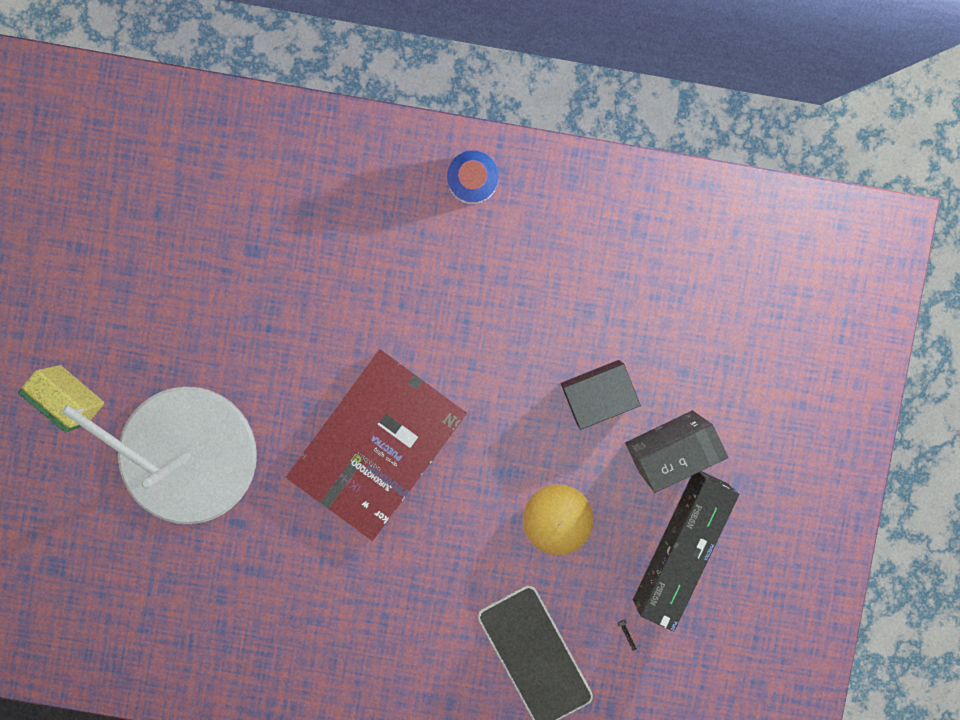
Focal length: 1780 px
[request] Estimate the camera's range to the box at pixel x=684, y=549. Report lengths in feet.
[reply] The box at pixel x=684, y=549 sits 6 feet from the camera.
[request] Where along the depth axis is the sponge at pixel x=58, y=395, counting from the camera? Report lengths in feet.
[reply] From the lens, the sponge at pixel x=58, y=395 is about 6 feet away.
[request] Depth of pixel x=233, y=471 from the viewer? Report lengths in feet.
[reply] The distance between the lens and pixel x=233, y=471 is 7 feet.
[request] What is the depth value of pixel x=804, y=333? Report lengths in feet.
[reply] Seen from the camera, pixel x=804, y=333 lies at a depth of 7 feet.
[request] Estimate the camera's range to pixel x=687, y=426. Report lengths in feet.
[reply] The estimated depth of pixel x=687, y=426 from the camera is 6 feet.
